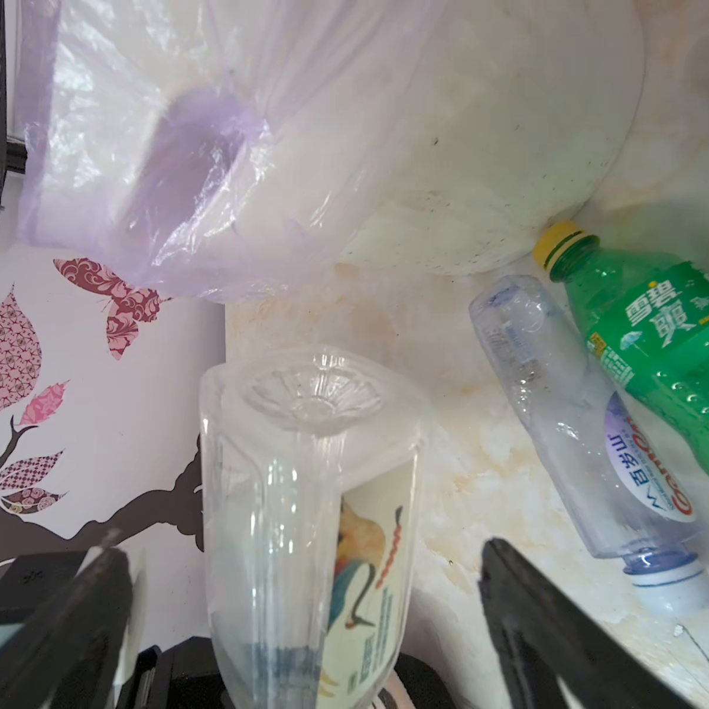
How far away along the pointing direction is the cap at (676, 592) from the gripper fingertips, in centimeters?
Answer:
Around 5.7 cm
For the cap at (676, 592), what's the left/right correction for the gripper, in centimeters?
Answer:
Right 18.3 cm
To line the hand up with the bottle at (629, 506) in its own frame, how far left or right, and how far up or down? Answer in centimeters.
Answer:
Right 16.6 cm, down 7.4 cm
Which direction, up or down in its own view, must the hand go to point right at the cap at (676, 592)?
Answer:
Down
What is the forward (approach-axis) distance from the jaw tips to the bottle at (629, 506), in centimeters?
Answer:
Around 8.0 cm
